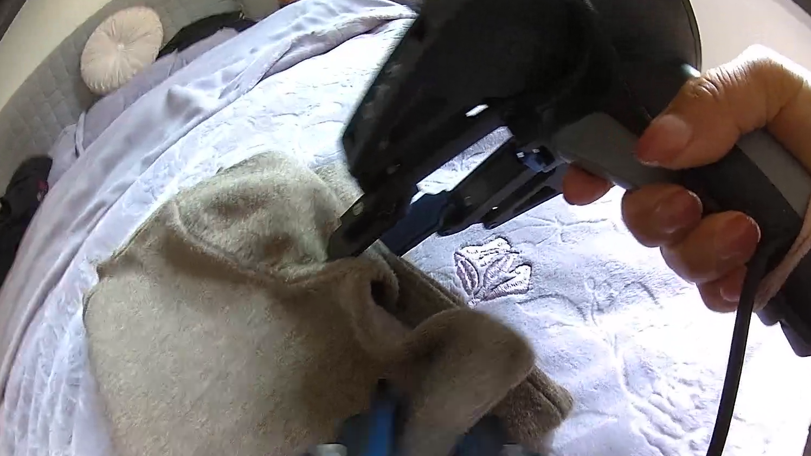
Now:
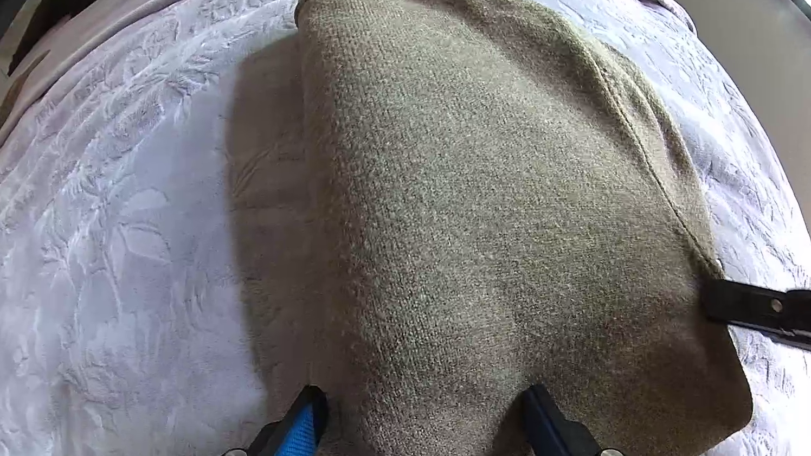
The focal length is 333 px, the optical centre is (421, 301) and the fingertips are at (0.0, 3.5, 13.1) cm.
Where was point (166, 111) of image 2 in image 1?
[76, 401]
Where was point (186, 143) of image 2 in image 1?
[93, 425]
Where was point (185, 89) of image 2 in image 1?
[77, 382]
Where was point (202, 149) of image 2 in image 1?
[100, 427]
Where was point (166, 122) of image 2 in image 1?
[79, 411]
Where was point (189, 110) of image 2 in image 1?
[85, 399]
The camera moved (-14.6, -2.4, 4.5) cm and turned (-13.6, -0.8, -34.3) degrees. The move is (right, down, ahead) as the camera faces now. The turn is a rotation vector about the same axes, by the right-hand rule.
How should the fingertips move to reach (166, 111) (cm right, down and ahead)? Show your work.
Same point in image 1: (76, 401)
Lens distortion: too large to triangulate
Depth by eye ≈ 13.7 cm
Right of the camera ≈ -16.1 cm
Down from the camera ≈ -12.0 cm
From the fingertips = (right, down, depth) - fingertips = (-16.1, -12.0, 13.7) - (0.0, 3.5, 13.1) = (-16.1, -15.5, 0.6) cm
Between the fingers? no
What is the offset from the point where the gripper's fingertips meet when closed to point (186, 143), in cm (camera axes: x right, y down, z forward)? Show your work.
Same point in image 1: (93, 425)
Lens distortion: too large to triangulate
Depth by eye ≈ 13.6 cm
Right of the camera ≈ -13.1 cm
Down from the camera ≈ -8.8 cm
From the fingertips = (right, down, depth) - fingertips = (-13.1, -8.8, 13.6) - (0.0, 3.5, 13.1) = (-13.1, -12.3, 0.5) cm
Between the fingers? no
